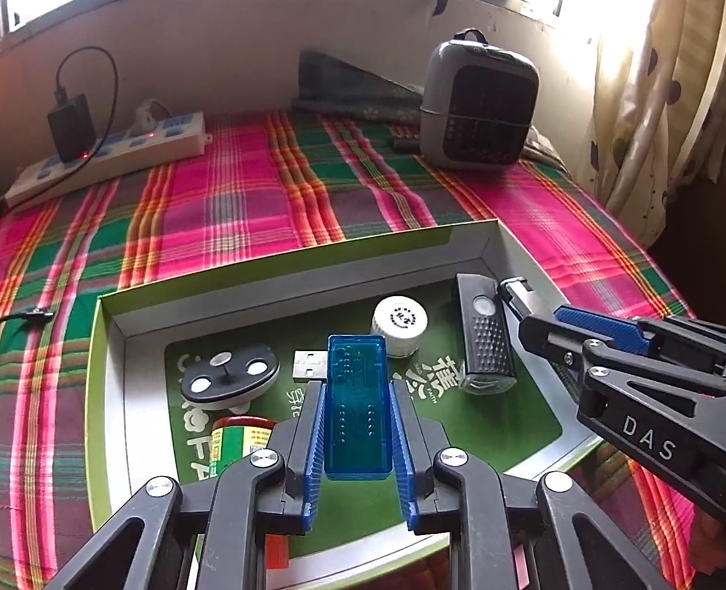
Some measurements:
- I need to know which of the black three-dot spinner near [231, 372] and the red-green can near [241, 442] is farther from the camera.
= black three-dot spinner
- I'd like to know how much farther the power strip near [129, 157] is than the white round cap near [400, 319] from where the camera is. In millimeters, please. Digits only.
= 102
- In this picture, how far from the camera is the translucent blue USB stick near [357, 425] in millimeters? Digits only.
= 108
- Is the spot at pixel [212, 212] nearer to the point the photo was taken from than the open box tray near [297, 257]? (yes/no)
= No.
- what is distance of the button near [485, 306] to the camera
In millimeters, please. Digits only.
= 175
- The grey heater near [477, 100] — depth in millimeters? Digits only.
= 264
